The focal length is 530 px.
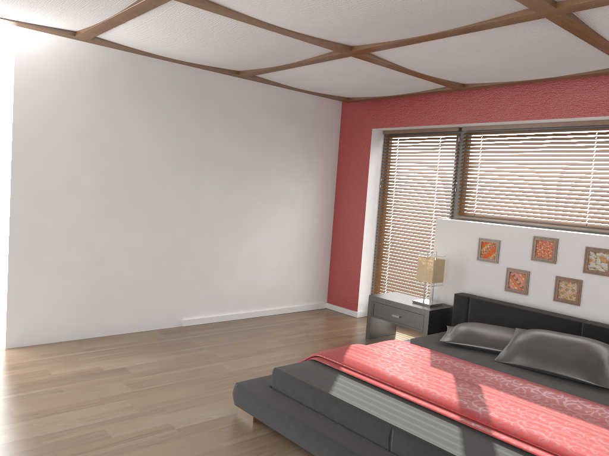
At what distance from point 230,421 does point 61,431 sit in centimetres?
91

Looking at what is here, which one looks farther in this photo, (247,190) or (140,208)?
(247,190)

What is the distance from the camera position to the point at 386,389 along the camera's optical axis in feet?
9.46

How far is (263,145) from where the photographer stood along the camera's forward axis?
5449mm

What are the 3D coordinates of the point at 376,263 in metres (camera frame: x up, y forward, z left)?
(-0.40, 5.92, -0.81)

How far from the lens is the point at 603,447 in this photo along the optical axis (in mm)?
2294

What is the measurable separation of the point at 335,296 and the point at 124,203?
2.71 meters

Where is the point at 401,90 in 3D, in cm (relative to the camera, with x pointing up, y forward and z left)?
(126, 481, -88)

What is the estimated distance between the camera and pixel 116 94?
441cm

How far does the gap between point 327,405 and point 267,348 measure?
1784 mm

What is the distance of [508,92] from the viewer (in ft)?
15.0

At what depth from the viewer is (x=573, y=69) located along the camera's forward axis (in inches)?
146

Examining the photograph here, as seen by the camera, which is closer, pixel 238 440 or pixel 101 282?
pixel 238 440

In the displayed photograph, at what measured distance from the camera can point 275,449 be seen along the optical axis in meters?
2.80

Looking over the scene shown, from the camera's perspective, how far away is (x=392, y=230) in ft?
18.9

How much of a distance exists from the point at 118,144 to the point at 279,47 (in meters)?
1.71

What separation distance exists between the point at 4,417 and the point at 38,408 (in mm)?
180

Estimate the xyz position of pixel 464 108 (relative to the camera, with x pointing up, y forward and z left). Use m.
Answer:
(1.11, 4.90, -1.49)

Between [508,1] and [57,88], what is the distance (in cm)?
330

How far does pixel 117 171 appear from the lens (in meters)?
4.48

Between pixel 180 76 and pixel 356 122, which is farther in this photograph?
pixel 356 122

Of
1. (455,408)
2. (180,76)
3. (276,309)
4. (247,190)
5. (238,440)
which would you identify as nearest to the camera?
(455,408)

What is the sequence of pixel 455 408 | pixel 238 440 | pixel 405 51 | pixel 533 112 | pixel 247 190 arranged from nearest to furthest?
pixel 455 408, pixel 238 440, pixel 405 51, pixel 533 112, pixel 247 190
